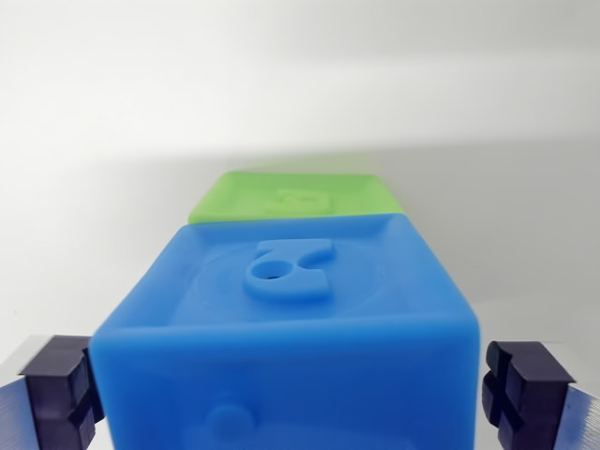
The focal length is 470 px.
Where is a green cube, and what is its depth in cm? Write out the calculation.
Pixel: (242, 196)
Opposite edges: (202, 198), (386, 189)
Apparent size = √((386 − 202)² + (198 − 189)²) = 184 px
Physical size ≈ 5.8 cm
Depth = focal length × physical size ÷ apparent size = 470 × 5.8 ÷ 184 = 14.8 cm
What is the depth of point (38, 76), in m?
0.15
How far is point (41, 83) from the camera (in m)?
0.15
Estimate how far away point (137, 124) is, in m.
0.16
